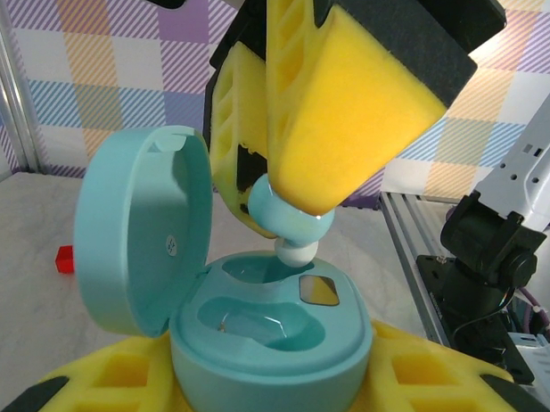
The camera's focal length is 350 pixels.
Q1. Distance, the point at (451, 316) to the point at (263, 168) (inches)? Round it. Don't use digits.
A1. Sixteen inches.

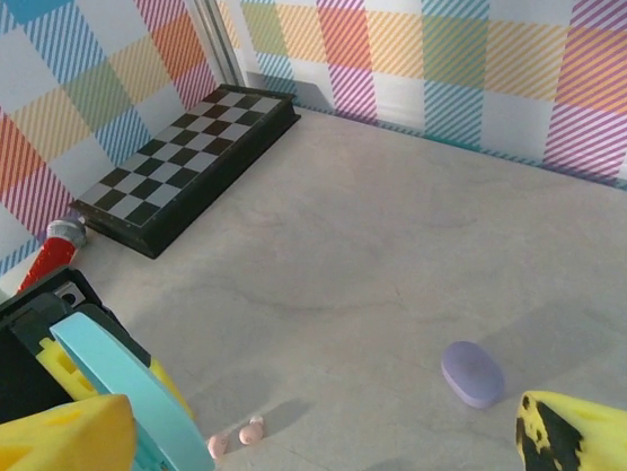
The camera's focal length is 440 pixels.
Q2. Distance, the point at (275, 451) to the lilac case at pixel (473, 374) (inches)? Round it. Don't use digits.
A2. Seven inches.

